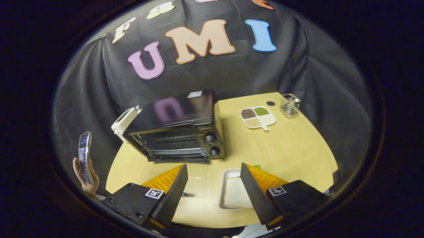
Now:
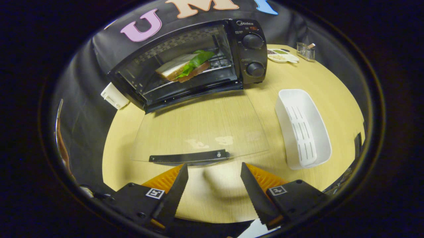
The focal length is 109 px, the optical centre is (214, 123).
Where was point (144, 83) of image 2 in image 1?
[147, 141]
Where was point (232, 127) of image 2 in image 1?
[195, 183]
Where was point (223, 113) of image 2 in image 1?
[193, 174]
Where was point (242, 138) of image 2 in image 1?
[199, 191]
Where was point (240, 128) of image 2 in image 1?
[200, 185]
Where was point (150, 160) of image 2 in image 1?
hidden
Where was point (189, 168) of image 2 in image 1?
hidden
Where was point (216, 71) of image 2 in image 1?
[192, 148]
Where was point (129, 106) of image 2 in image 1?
hidden
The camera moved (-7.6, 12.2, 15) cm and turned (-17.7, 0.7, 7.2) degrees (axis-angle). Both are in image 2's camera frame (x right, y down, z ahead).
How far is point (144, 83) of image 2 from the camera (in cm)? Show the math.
Same point in image 1: (147, 141)
Lens distortion: too large to triangulate
Depth ~ 23.0 cm
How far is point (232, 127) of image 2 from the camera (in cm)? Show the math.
Same point in image 1: (195, 183)
Lens distortion: too large to triangulate
Depth ~ 20.0 cm
